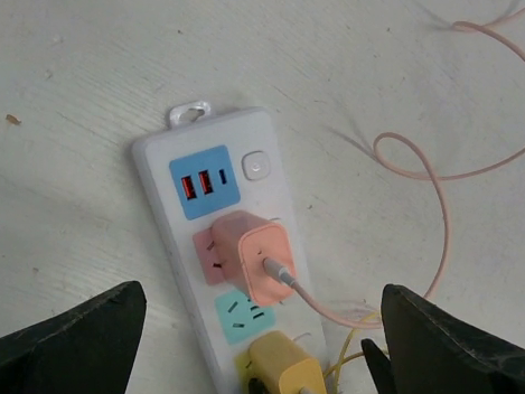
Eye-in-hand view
### To stack the yellow plug near (287, 377) on top of the white power strip near (186, 140), which way across the picture must the yellow plug near (287, 377) be moved, right or left?
Left.

### If this photo were rotated 90 degrees clockwise, would the yellow plug near (287, 377) be below or above the white power strip near (186, 140)?
Below.

